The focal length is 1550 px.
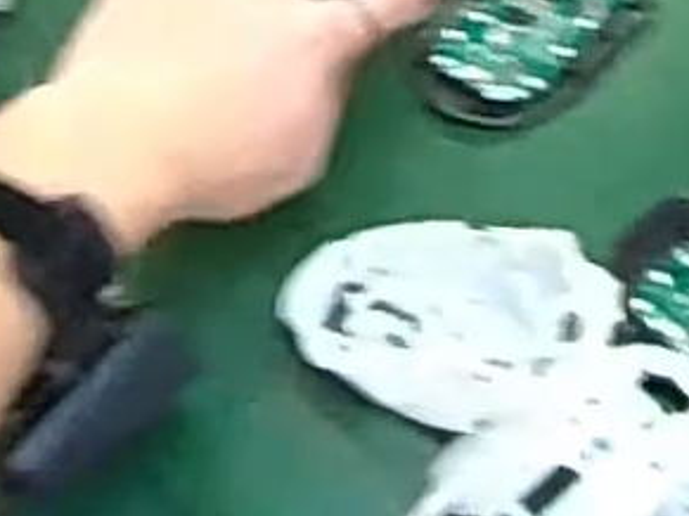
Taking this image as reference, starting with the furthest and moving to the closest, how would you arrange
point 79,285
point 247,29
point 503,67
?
point 503,67 > point 247,29 > point 79,285

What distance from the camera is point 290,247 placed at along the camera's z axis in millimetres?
564

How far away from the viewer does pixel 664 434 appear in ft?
1.611

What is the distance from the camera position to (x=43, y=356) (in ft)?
1.463

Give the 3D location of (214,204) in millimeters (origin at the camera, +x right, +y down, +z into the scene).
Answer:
(-42, -17, 503)

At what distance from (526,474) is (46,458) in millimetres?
144

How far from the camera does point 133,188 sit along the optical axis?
46.6cm

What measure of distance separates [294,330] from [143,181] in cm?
8.3

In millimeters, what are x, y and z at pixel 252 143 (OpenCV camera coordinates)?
(-30, -37, 501)

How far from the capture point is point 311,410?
51.9cm

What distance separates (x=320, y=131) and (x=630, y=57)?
144mm

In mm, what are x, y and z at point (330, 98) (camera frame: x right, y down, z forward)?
(-5, -54, 523)

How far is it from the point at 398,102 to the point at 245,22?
4.29 inches

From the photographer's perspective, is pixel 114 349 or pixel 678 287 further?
pixel 678 287

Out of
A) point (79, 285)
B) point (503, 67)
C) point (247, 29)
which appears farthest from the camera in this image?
point (503, 67)

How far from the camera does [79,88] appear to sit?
47.6 centimetres

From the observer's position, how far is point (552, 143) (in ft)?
1.923

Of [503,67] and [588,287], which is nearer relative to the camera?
[588,287]

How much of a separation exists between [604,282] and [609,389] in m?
0.034

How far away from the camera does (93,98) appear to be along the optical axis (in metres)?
0.473

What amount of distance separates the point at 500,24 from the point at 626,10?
2.05 inches

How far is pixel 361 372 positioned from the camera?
0.519m

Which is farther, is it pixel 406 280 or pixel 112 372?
pixel 406 280
